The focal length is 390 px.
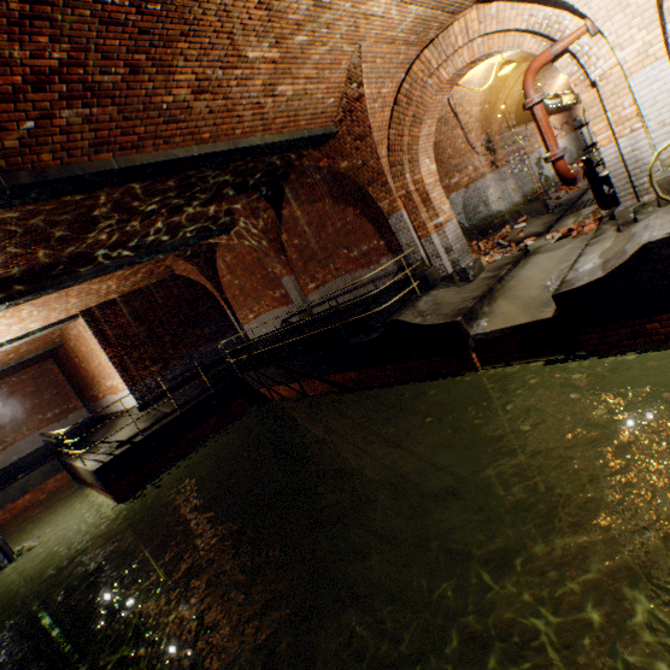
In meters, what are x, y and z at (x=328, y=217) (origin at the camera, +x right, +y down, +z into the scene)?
(-0.17, -3.35, 10.92)

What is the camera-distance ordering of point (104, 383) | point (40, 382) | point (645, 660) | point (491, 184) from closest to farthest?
point (645, 660) < point (491, 184) < point (104, 383) < point (40, 382)

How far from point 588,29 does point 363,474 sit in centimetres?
1105

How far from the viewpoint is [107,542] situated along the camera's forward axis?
18122 millimetres

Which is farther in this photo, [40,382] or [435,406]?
[40,382]

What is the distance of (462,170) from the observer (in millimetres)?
12924

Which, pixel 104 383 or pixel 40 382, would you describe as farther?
pixel 40 382

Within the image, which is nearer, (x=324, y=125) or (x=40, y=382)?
(x=324, y=125)

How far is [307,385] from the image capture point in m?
11.4

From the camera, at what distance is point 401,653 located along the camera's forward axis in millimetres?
7408

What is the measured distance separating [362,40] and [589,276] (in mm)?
5086

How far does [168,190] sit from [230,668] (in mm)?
10836

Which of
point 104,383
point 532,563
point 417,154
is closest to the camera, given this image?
point 532,563

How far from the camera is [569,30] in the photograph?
233 inches

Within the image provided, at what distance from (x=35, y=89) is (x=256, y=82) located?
2.82 meters

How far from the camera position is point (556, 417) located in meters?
7.00

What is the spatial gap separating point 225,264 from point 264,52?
1082 centimetres

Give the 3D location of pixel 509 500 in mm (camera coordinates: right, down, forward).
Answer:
(3709, 3512, 8184)

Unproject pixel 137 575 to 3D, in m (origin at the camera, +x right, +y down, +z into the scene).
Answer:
(-6.95, 8.50, 13.91)

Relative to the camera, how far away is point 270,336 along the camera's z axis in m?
15.5

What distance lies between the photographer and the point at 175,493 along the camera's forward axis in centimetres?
1185

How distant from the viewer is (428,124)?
27.5 feet

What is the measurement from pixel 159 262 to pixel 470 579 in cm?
1293
